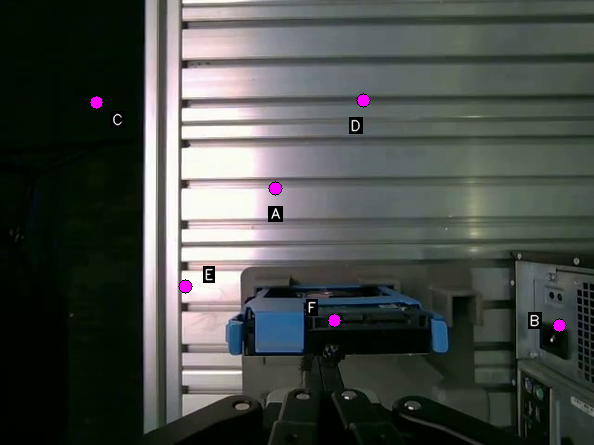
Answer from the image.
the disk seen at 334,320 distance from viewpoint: 19.8 cm
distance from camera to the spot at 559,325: 29.9 cm
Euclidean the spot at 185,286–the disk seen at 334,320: 20.0 cm
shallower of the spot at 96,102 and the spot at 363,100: the spot at 363,100
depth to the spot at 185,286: 35.2 cm
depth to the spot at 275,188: 35.4 cm
